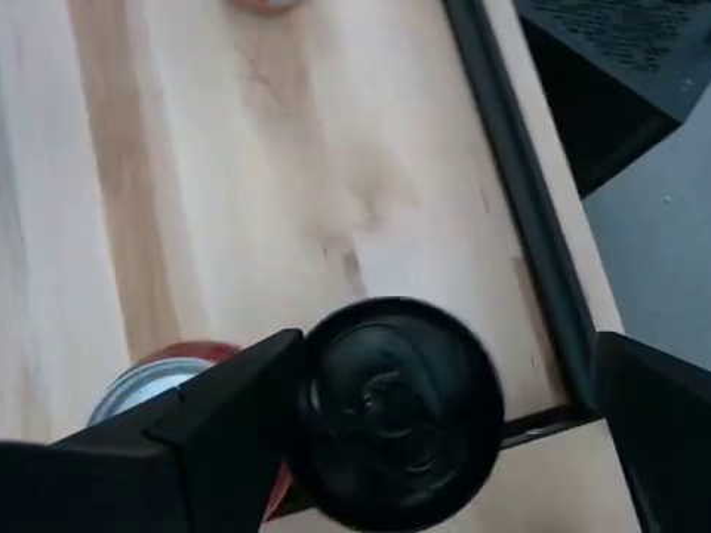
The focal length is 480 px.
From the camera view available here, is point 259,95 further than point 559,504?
Yes

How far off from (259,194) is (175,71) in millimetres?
93

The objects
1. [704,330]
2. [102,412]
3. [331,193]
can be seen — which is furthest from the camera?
[704,330]

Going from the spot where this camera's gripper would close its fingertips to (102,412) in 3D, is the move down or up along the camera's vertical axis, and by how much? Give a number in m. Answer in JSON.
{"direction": "down", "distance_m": 0.022}

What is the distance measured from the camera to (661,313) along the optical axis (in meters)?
1.08

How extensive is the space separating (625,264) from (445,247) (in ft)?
3.40

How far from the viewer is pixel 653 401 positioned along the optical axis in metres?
0.08

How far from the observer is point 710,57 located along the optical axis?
595 millimetres

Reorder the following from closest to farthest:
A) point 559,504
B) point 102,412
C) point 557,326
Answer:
point 102,412
point 559,504
point 557,326

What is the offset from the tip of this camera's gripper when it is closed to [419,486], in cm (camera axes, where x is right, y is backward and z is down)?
(-0.8, 0.0, 3.0)

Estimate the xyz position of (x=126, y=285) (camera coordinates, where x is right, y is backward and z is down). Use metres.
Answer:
(-0.123, -0.274, 0.010)

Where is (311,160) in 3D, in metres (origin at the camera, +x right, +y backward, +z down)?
(-0.025, -0.286, -0.062)

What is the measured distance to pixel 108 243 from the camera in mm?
279

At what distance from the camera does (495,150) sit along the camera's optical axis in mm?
280

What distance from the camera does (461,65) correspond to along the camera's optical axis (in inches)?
11.65

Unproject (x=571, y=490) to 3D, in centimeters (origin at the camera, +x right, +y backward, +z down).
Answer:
(9.7, -20.6, 10.1)

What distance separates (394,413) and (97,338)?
215 mm

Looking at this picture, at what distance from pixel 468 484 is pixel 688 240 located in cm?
130.0

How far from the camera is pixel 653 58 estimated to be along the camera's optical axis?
0.59m

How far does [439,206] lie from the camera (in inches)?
10.94

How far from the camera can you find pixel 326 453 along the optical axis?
109mm

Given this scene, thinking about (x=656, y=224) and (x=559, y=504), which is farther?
(x=656, y=224)

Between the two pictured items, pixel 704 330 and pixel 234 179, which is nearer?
pixel 234 179

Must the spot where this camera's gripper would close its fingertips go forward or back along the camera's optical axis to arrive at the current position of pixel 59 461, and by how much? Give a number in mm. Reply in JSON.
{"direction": "back", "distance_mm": 63}

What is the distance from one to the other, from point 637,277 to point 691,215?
0.23 m

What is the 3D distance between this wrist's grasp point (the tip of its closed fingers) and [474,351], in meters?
0.008

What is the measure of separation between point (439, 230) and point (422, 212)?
0.046 ft
